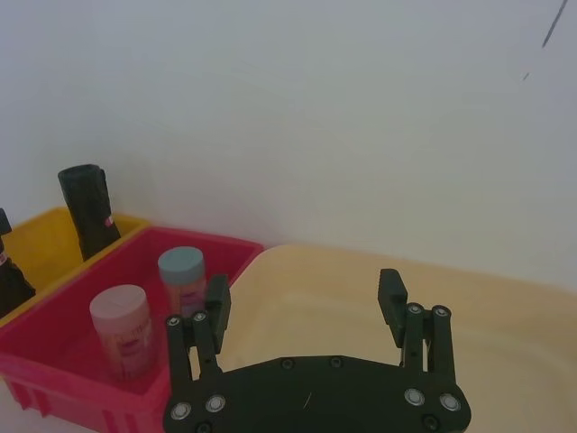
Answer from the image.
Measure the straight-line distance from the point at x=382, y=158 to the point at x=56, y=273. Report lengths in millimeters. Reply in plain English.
The distance separating the point at x=382, y=158 and the point at x=56, y=273 is roughly 476 millimeters.
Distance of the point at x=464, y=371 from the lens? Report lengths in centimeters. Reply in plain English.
Relative to the camera, the point at x=464, y=371 sits at a depth of 35.3 centimeters.
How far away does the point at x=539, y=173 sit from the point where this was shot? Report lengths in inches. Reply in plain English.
Along the camera's viewing axis, the point at x=539, y=173 is 12.9 inches out.
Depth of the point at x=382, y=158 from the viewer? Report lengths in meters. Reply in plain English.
From where the picture was taken, the point at x=382, y=158 is about 0.376 meters away.
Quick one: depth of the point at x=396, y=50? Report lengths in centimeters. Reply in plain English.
The distance between the lens and the point at x=396, y=50 is 32.6 centimeters.
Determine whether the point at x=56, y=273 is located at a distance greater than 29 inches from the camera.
nope
